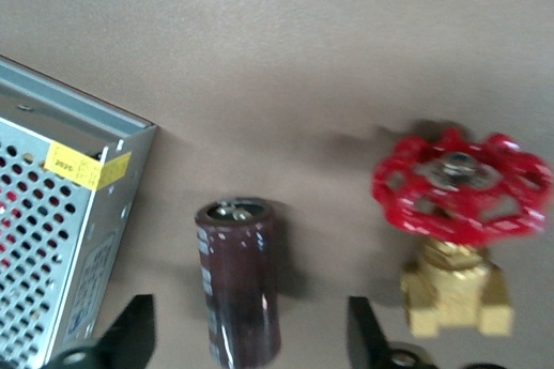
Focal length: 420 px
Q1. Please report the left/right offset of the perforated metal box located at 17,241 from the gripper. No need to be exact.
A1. Left 8 cm.

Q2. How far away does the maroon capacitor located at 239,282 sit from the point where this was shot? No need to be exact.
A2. 15 cm.

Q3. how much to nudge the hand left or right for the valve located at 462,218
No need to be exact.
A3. Right 6 cm.

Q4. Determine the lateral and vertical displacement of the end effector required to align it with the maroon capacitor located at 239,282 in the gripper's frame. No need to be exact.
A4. Left 0 cm / up 2 cm.

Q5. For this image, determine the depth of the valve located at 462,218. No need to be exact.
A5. 11 cm.

